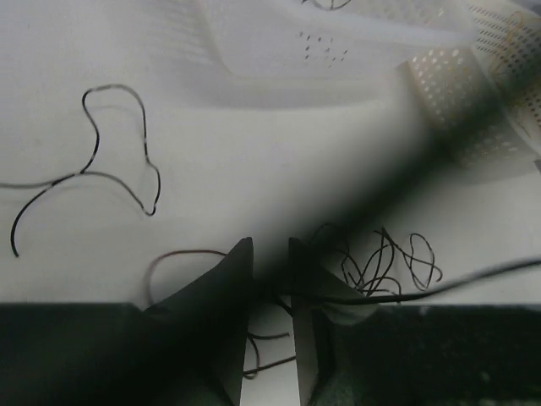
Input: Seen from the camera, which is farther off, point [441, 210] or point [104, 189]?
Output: Point [441, 210]
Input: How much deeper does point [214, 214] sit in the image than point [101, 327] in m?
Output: Approx. 0.198 m
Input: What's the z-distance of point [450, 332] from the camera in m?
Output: Approx. 0.032 m
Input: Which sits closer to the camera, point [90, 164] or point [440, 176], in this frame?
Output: Point [90, 164]
